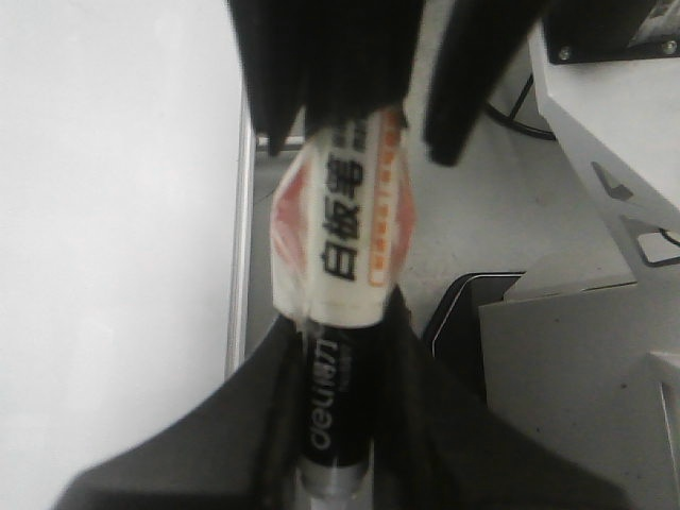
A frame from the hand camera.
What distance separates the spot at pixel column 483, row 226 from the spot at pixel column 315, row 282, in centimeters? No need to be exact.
roughly 112 centimeters
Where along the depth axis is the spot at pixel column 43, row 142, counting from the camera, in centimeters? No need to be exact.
roughly 31 centimeters
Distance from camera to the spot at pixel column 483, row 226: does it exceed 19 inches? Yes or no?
yes
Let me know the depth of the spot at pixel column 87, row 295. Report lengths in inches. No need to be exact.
roughly 12 inches
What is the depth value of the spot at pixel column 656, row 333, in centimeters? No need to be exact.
roughly 50 centimeters
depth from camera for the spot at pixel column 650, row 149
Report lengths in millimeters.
roughly 387 millimeters
